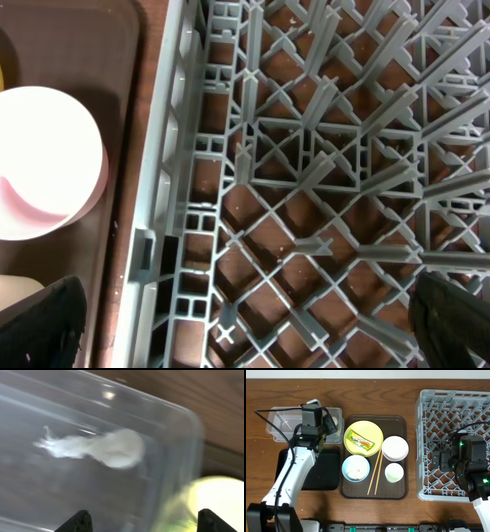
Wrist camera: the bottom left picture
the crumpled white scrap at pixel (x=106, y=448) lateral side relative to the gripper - left
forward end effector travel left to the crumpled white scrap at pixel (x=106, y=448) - 15.5 centimetres
